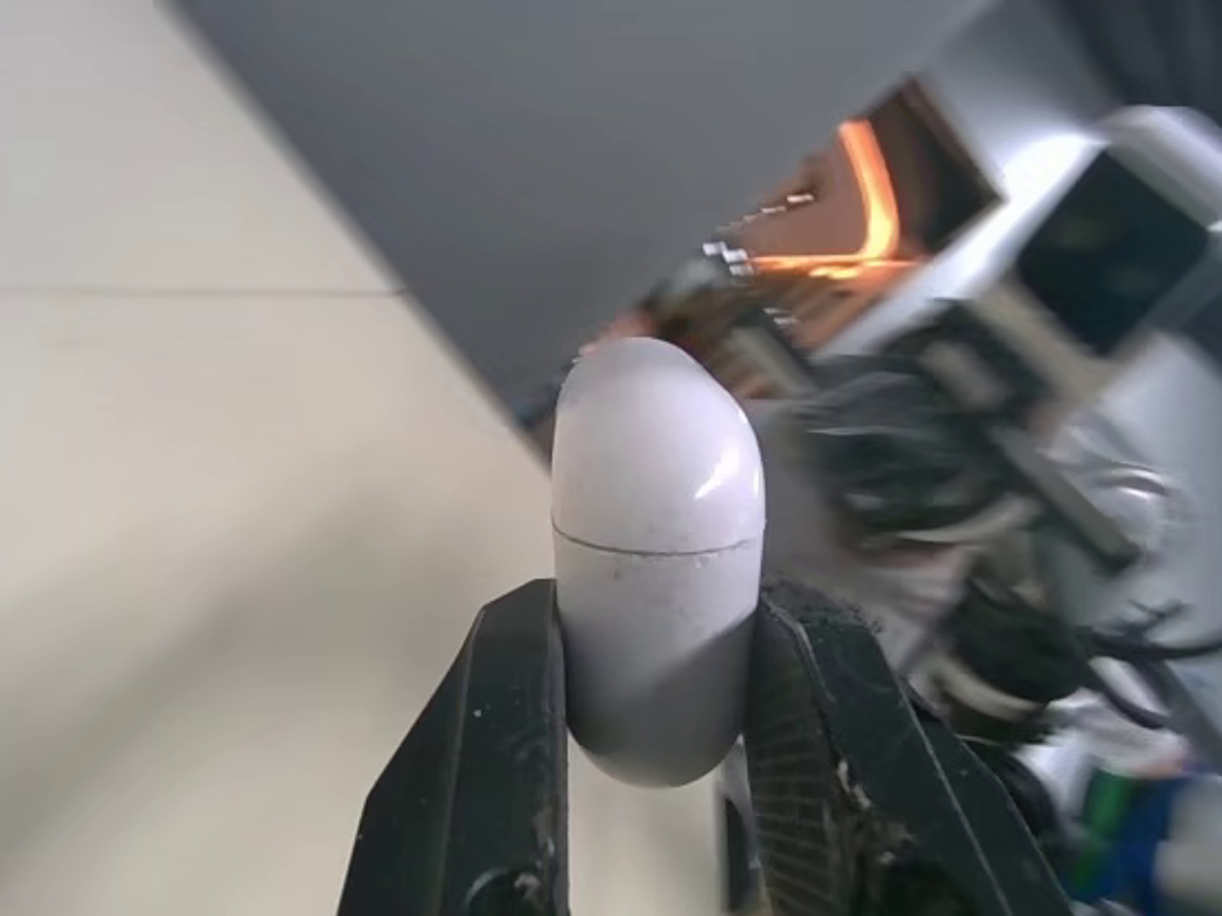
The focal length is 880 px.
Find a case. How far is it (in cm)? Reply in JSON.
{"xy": [655, 555], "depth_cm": 7.8}
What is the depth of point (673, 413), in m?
0.080
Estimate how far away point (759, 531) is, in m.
0.085
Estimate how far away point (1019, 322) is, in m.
0.221
